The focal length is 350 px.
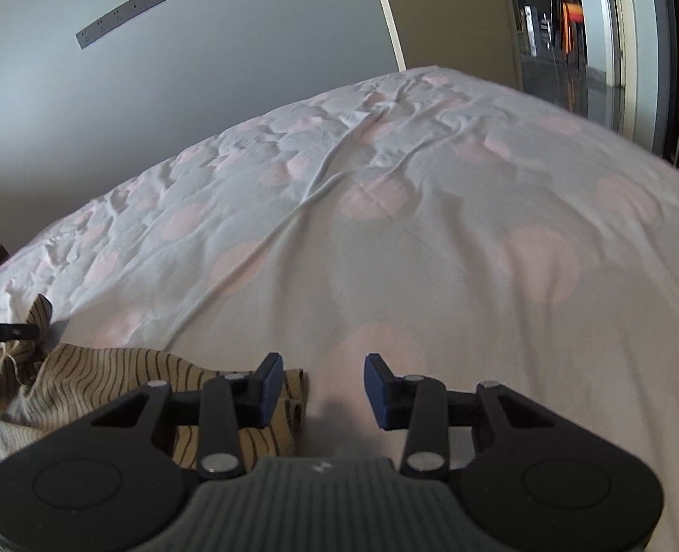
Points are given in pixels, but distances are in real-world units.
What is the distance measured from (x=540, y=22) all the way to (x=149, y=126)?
3.755 meters

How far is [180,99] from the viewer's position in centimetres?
123.0

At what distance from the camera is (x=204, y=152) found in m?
0.653

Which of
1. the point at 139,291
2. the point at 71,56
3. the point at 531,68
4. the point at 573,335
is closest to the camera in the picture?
the point at 573,335

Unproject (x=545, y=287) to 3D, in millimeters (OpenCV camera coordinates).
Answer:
(141, 8, 209)

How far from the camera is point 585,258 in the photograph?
8.46 inches

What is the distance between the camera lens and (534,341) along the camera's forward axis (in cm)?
18.5

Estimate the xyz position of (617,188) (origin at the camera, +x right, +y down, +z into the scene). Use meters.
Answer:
(0.279, -0.087, 0.258)

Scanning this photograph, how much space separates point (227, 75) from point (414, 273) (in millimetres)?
1376

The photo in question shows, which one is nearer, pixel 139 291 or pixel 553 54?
pixel 139 291

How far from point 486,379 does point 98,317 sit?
0.387 m

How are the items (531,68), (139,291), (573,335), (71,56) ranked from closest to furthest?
1. (573,335)
2. (139,291)
3. (71,56)
4. (531,68)

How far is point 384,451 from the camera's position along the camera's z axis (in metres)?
0.166

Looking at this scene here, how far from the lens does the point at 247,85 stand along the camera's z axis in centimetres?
126.9

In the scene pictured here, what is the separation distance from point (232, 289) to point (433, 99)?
1.532 feet

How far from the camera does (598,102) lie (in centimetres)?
161.3

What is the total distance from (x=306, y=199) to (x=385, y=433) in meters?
0.255

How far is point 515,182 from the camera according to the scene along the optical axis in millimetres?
300

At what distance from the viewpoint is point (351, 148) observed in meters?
0.431

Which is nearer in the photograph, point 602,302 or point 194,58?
point 602,302

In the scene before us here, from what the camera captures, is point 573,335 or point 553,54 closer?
point 573,335

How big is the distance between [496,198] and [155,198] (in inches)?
21.03

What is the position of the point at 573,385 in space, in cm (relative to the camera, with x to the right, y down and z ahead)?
(13.2, 6.1, 15.7)
